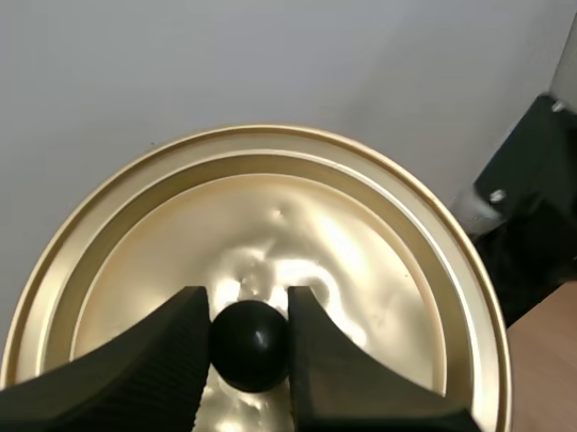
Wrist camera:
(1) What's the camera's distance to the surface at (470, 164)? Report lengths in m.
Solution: 0.598
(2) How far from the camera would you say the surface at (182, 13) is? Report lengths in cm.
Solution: 21.4
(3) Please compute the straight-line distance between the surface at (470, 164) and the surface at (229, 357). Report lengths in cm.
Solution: 56.5
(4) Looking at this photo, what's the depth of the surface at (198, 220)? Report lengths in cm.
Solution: 15.5
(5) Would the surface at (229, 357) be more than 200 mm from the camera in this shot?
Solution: no
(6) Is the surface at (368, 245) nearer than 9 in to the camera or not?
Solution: yes
